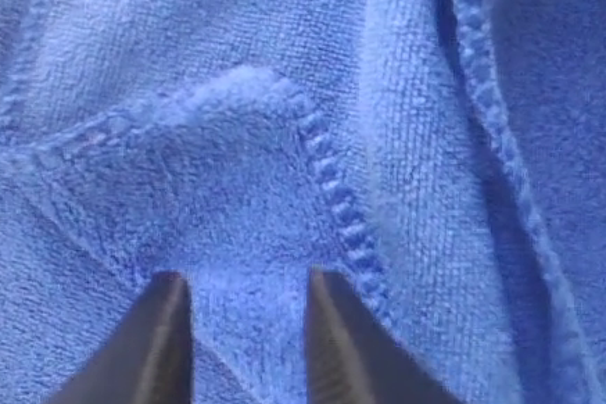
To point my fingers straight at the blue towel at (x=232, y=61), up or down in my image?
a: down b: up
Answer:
b
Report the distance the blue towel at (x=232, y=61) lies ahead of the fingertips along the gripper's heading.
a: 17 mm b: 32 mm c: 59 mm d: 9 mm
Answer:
b
